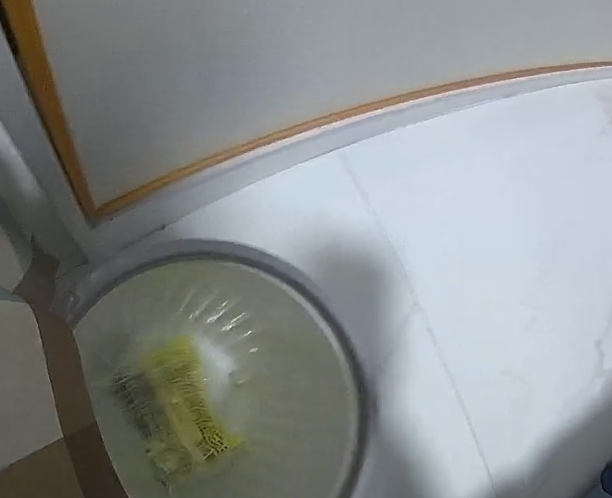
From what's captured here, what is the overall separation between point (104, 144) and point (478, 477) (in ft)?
1.64

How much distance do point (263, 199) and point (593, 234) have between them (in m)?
0.47

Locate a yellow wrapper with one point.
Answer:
[185, 405]

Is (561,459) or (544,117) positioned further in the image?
(544,117)

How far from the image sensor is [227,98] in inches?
10.99

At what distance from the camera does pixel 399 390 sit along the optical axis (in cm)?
48.5

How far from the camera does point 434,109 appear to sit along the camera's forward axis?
0.53 metres

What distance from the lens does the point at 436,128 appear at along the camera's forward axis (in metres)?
0.57

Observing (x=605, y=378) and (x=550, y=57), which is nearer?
(x=550, y=57)

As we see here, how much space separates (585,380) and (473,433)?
0.21 meters

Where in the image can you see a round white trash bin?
(333, 348)

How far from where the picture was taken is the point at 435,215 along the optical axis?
21.43 inches

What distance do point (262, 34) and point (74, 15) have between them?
10.3cm

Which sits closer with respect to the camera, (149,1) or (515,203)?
(149,1)

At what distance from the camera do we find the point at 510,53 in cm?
42.5

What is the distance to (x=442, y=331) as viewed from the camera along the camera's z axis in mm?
517

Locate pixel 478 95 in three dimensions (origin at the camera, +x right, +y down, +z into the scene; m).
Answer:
(0.201, -0.193, 0.550)

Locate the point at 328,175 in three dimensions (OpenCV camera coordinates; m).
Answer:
(0.023, -0.076, 0.508)

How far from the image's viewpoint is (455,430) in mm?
496
